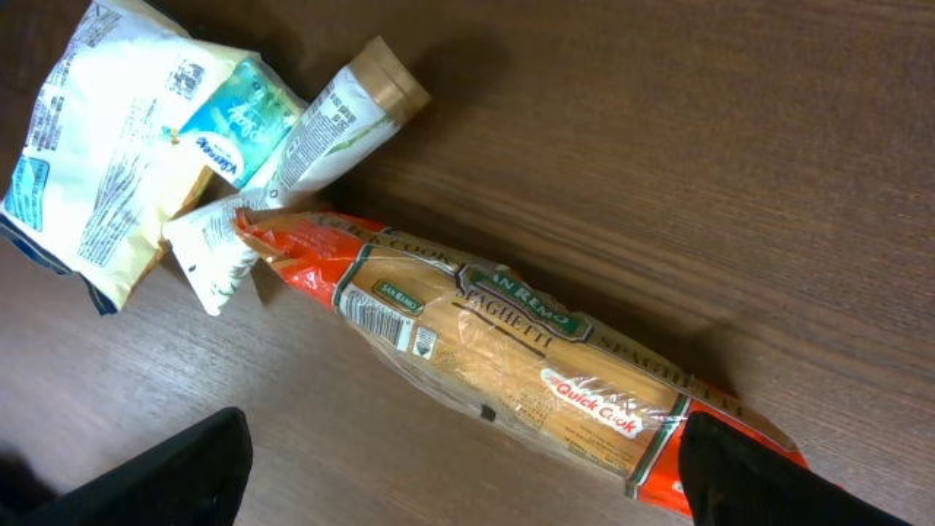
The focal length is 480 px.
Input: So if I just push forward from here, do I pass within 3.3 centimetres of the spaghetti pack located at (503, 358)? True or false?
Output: false
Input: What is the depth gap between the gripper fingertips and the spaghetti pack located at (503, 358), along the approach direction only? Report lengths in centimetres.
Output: 12 centimetres
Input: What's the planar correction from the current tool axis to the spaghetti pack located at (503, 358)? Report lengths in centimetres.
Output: 2 centimetres to the right, 7 centimetres down
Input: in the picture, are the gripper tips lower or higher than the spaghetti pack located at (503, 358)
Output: lower
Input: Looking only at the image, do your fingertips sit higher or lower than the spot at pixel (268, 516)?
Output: higher
